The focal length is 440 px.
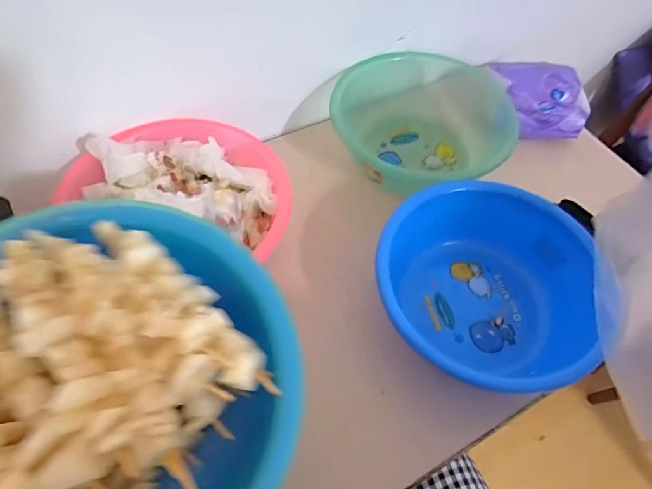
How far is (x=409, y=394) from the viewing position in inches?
16.50

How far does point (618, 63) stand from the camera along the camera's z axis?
94.9cm

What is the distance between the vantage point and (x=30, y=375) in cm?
22.7

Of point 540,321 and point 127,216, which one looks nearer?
point 127,216

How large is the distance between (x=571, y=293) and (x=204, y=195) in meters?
0.389

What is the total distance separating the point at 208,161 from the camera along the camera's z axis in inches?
18.41

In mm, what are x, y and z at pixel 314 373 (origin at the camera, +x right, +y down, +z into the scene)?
(-11, 128, 431)

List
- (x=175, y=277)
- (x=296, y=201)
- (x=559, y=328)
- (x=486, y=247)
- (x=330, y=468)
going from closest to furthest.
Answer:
(x=175, y=277) → (x=330, y=468) → (x=559, y=328) → (x=486, y=247) → (x=296, y=201)

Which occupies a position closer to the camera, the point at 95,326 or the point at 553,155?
the point at 95,326

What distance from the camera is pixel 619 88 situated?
3.162ft

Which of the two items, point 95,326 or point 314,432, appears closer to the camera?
point 95,326

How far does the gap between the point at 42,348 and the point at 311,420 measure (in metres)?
0.254

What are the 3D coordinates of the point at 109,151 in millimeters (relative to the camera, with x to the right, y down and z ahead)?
(-216, -93, 453)

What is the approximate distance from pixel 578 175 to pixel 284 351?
0.546m

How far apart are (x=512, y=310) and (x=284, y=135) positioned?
14.73 inches

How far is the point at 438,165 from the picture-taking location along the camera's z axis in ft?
1.935

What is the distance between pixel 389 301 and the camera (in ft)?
1.295

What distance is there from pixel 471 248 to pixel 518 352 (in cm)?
12.4

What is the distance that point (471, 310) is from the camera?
47.1 cm

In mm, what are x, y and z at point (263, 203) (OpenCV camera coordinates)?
(-66, -43, 469)

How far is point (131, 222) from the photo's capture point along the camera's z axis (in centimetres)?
28.0

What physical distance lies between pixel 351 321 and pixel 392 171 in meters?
0.185

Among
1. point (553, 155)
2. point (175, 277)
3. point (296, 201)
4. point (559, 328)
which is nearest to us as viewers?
point (175, 277)
